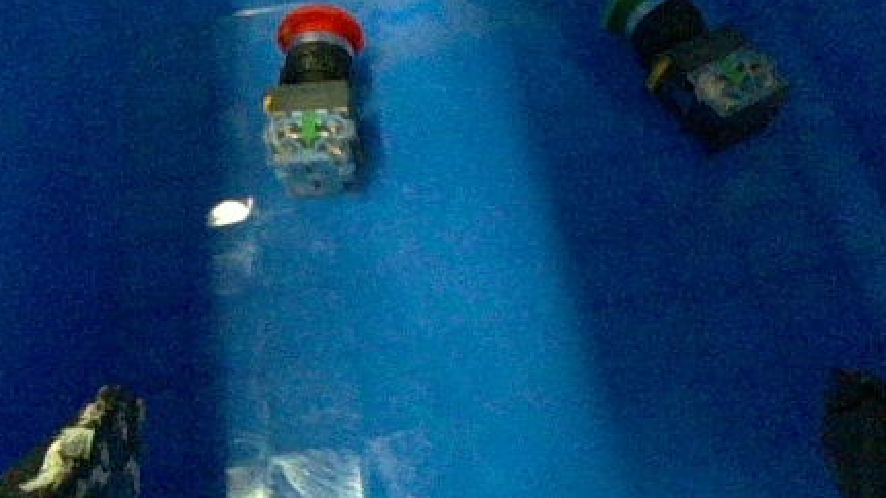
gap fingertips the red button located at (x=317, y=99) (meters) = 0.241
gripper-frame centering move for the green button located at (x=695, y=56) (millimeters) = right: 106, then down: 42
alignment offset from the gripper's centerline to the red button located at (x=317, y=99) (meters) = left: 0.046, then down: 0.054
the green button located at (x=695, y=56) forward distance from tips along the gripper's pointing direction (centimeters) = 24.7
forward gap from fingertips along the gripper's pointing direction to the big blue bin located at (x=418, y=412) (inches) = 5.5
